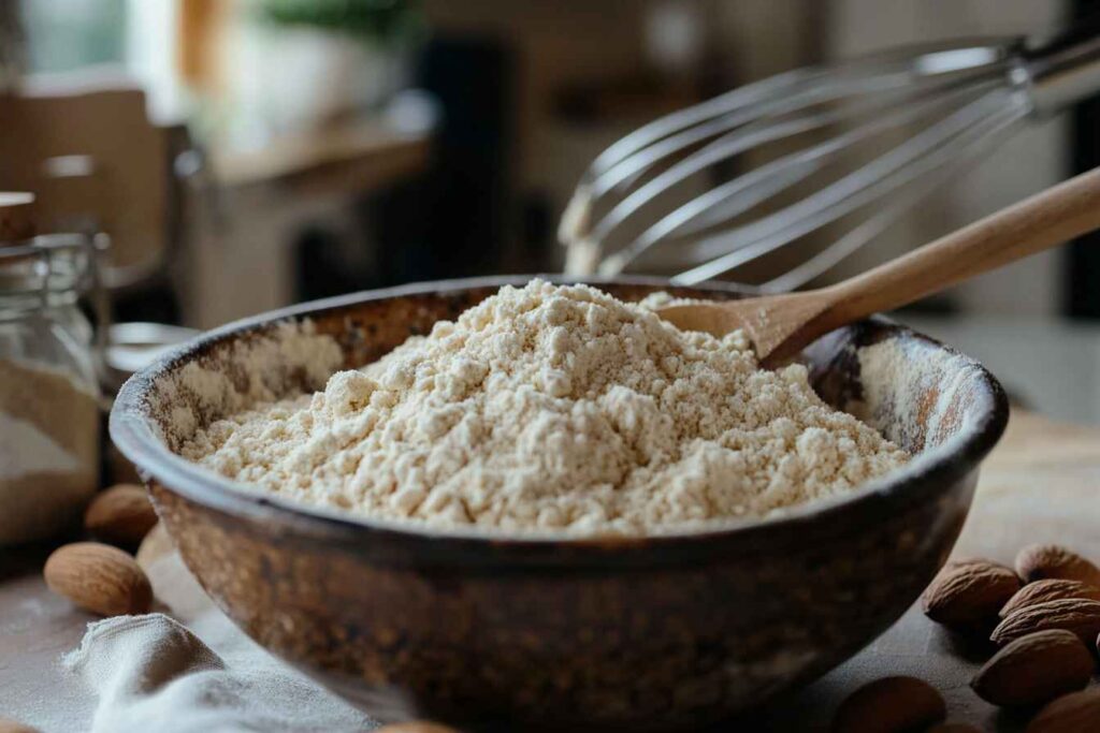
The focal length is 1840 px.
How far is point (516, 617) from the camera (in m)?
0.318
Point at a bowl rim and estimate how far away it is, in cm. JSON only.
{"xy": [532, 545], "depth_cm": 31.2}
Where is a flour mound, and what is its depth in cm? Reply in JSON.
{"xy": [555, 428], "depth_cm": 35.4}
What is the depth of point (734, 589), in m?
0.320
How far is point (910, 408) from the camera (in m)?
0.412
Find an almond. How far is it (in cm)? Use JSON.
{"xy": [1036, 670], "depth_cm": 37.1}
